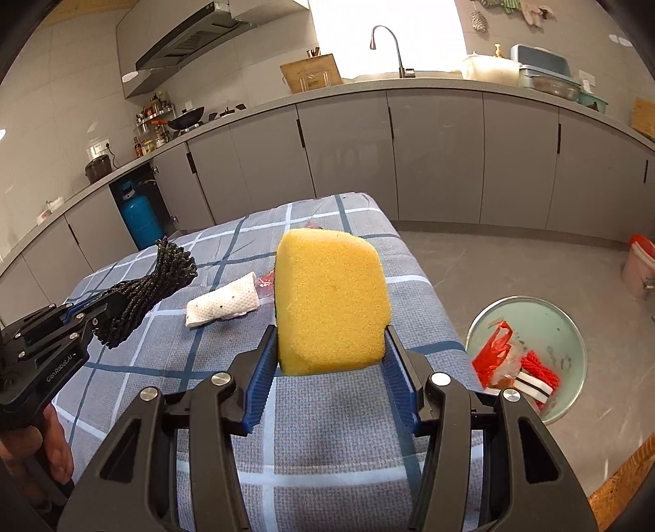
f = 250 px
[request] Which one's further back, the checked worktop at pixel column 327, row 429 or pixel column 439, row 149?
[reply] pixel column 439, row 149
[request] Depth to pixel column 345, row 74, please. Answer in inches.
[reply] 49.5 inches
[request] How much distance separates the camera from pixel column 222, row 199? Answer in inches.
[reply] 58.9 inches
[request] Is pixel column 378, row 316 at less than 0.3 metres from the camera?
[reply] yes
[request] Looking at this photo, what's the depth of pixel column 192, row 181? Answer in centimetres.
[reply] 146.7 centimetres
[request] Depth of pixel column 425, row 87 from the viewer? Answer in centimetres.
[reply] 78.5 centimetres
